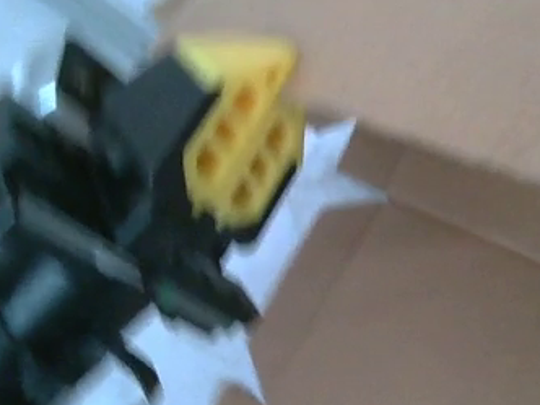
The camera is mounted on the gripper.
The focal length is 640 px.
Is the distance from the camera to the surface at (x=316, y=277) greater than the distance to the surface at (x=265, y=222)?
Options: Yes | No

Yes

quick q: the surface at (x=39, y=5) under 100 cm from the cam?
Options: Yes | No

Yes

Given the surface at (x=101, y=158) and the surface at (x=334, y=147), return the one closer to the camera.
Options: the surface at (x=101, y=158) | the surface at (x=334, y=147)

the surface at (x=101, y=158)

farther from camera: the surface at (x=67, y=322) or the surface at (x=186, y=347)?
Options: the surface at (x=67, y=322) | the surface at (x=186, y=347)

the surface at (x=186, y=347)

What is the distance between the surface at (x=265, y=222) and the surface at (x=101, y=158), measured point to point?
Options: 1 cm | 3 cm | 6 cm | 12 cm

6 cm

